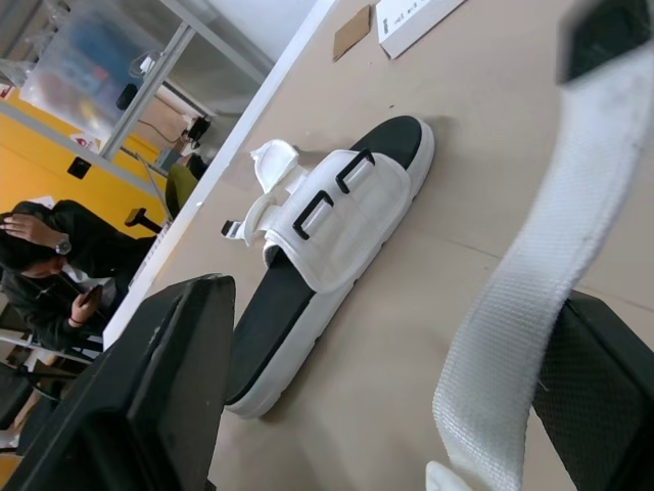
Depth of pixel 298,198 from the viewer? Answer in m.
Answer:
0.262 metres
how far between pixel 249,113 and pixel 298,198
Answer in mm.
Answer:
585 millimetres
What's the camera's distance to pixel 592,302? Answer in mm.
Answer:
72 millimetres
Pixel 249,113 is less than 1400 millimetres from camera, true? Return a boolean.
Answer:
true
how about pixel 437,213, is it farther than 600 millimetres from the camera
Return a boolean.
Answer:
false
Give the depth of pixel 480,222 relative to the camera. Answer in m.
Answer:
0.235 metres
